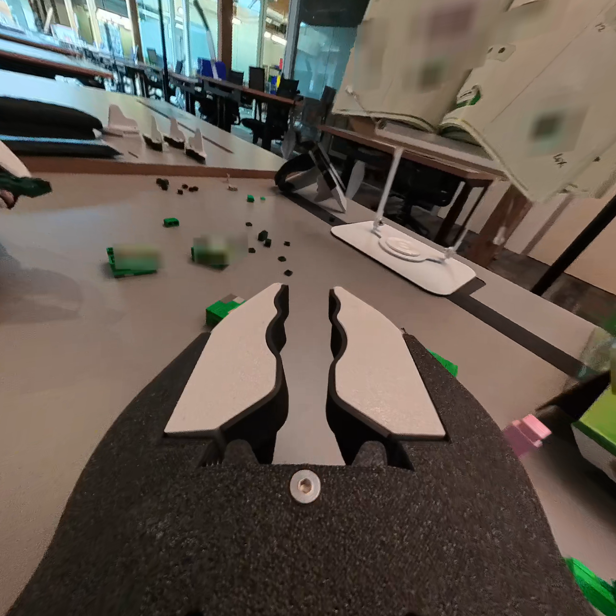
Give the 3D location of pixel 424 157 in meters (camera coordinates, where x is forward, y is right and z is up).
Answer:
(1.480, 0.668, 0.863)

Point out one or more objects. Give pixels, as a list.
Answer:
- small green assembly [221,310]

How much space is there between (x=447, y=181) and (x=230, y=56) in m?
4.574

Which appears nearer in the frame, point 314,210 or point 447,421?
point 447,421

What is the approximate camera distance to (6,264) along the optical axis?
0.758 feet

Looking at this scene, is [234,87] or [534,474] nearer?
[534,474]

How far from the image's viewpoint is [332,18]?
4.029 meters

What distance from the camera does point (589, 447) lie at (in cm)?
17.8

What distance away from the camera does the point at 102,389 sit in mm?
165

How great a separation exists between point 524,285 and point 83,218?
297.2 cm

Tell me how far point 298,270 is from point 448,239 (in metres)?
3.027

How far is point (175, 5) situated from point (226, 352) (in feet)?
25.478

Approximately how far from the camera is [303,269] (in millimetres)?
336

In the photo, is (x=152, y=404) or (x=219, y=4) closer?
(x=152, y=404)

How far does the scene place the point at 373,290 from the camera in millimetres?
333

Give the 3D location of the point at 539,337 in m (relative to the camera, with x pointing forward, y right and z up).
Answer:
(0.331, 0.296, -0.037)

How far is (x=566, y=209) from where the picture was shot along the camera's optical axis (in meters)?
2.706

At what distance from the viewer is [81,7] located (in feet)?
14.236
